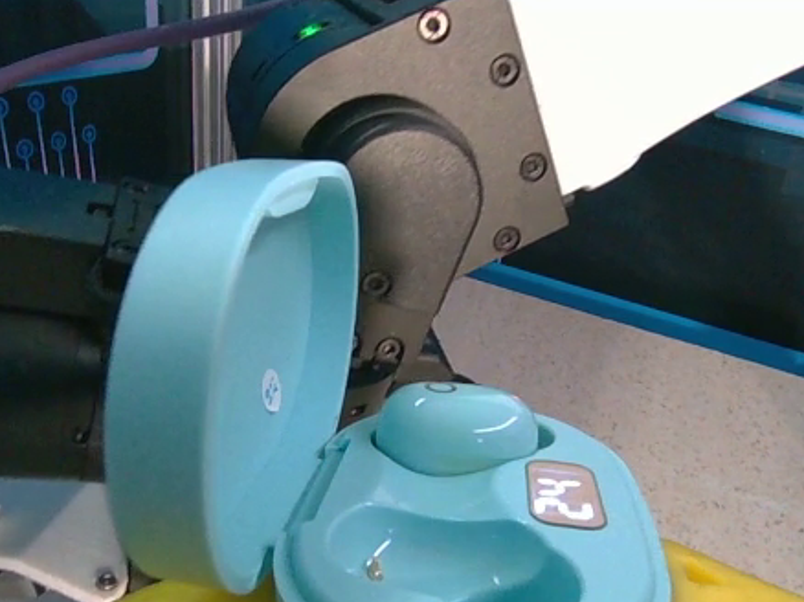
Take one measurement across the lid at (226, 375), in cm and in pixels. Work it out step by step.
Real size ≈ 3.7 cm
Endpoints: (195, 582), (260, 161)
Apparent size = √((260 − 195)² + (582 − 161)²) = 426 px
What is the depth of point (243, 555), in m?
0.06
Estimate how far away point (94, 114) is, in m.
0.69
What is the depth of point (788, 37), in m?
0.17
